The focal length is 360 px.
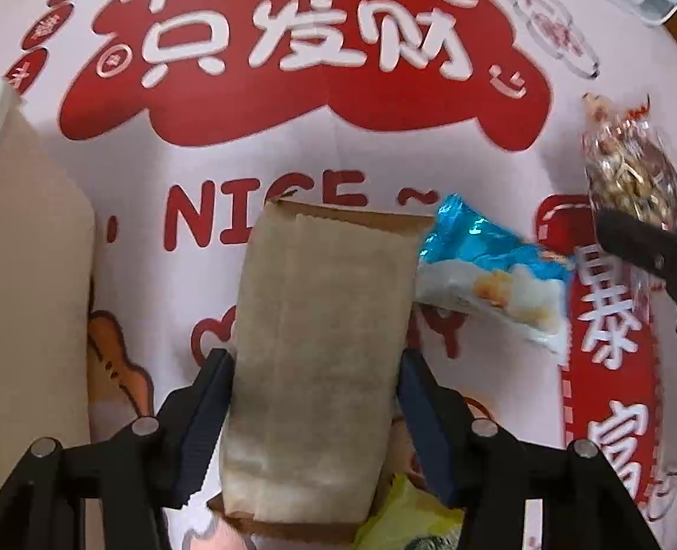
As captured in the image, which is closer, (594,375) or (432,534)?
(432,534)

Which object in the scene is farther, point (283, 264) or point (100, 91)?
point (100, 91)

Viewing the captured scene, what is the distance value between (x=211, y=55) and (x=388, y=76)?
103mm

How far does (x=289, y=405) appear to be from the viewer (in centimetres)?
10.9

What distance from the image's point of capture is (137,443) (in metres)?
0.064

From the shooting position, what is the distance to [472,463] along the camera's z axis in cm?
6.7

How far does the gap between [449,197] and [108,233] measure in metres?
0.156

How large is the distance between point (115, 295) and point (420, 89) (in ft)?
0.610

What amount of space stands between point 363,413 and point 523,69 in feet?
0.776

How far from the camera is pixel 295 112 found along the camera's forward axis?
0.166 m

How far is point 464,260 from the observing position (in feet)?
0.453

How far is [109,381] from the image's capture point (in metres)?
0.127

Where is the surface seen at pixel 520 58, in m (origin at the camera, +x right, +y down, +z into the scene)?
(0.132, -0.151, 0.199)

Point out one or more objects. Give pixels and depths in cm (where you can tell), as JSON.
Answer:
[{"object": "small yellow-green sachet", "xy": [407, 539], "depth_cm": 10.1}, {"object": "blue-and-white foil snack packet", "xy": [495, 280], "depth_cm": 13.2}, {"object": "cream plastic storage bin", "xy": [17, 280], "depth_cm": 7.8}, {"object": "long tan paper-wrapped snack pack", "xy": [318, 368], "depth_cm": 11.0}, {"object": "round counter", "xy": [666, 115]}]

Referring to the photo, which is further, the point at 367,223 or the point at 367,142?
the point at 367,142

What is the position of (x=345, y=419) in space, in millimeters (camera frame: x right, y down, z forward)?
(3, 46, 110)

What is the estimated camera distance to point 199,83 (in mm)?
167

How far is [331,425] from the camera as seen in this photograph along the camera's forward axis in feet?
0.360
